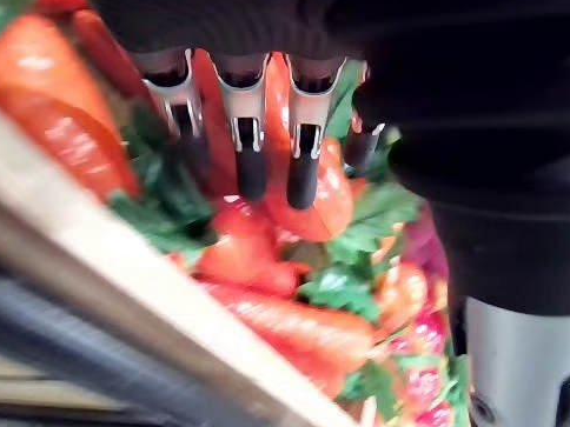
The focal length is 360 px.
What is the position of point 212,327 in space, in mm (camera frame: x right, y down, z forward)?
(-26, 42, 134)

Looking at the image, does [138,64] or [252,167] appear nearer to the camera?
[138,64]

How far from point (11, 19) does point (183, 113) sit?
5.6cm

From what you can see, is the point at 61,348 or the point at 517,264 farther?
the point at 61,348

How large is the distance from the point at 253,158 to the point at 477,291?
0.110m

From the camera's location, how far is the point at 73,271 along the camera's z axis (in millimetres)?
99

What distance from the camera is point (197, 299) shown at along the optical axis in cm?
12.9

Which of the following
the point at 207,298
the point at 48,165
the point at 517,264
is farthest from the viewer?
the point at 207,298

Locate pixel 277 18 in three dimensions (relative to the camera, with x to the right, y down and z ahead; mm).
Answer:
(-1, -36, 65)

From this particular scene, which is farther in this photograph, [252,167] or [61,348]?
[252,167]

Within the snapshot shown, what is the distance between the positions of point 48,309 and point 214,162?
8.9 cm

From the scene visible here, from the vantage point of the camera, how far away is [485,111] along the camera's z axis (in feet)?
0.156

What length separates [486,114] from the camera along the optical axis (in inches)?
1.88

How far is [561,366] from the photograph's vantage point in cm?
7.1

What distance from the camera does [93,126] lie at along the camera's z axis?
0.420 ft

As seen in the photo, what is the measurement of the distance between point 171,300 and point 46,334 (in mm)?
33

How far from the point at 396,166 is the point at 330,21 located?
0.102 ft

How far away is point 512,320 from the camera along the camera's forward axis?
70 millimetres

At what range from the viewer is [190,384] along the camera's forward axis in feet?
0.493

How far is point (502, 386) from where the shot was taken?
83mm

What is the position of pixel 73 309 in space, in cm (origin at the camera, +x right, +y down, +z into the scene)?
(-6.3, 2.9, 11.3)

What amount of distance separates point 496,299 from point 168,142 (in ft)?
0.437

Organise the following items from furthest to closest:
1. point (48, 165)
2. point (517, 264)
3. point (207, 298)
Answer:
point (207, 298), point (48, 165), point (517, 264)
